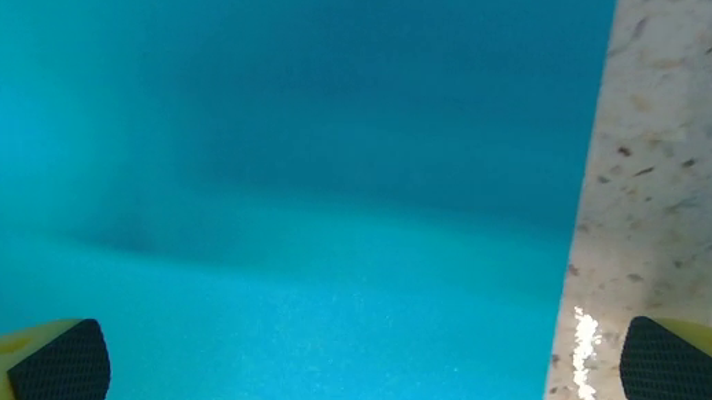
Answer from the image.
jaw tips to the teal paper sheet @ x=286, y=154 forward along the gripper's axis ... 0.023 metres
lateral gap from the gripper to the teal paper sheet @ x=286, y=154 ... Left 0.015 metres
